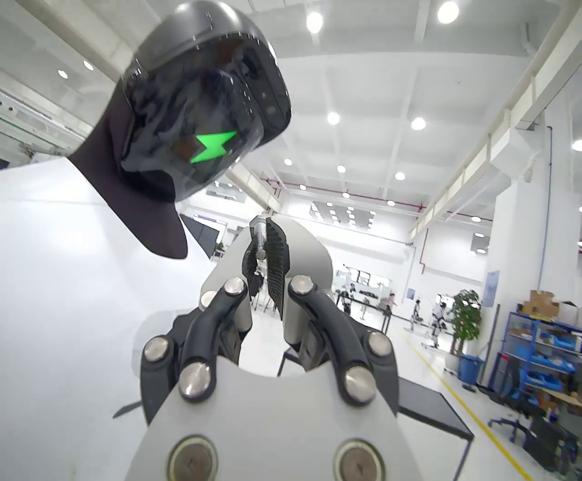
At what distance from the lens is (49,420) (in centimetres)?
14.2

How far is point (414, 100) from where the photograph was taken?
3701mm

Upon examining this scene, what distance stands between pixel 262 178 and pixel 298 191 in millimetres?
1325

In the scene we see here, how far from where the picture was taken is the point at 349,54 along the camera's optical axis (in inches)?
132.29

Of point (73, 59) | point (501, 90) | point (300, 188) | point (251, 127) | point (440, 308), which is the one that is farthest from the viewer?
point (300, 188)

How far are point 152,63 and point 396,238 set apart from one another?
7.529 metres

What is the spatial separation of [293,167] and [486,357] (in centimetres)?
629.4

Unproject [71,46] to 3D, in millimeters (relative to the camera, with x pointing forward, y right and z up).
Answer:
(3280, -3401, 3114)

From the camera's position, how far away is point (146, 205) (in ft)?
0.847

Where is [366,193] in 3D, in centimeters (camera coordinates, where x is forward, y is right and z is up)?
(702.6, 284.2, 131.7)

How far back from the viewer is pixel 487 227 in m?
6.019

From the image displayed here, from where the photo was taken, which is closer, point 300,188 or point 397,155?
point 397,155

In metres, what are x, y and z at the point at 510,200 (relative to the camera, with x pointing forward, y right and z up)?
(3.891, 4.549, 0.664)

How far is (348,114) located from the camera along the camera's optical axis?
4.425 m

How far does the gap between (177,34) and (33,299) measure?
10.38 inches

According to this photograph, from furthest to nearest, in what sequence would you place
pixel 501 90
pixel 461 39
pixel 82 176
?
1. pixel 501 90
2. pixel 461 39
3. pixel 82 176

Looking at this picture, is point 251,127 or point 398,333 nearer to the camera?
point 251,127

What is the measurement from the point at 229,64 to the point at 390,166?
6.081 meters

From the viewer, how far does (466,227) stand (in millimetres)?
6250

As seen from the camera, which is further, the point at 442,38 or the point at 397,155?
the point at 397,155

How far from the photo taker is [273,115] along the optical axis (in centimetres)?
27.6

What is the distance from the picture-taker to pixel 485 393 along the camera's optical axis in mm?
3282

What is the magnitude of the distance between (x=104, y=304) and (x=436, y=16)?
170.70 inches
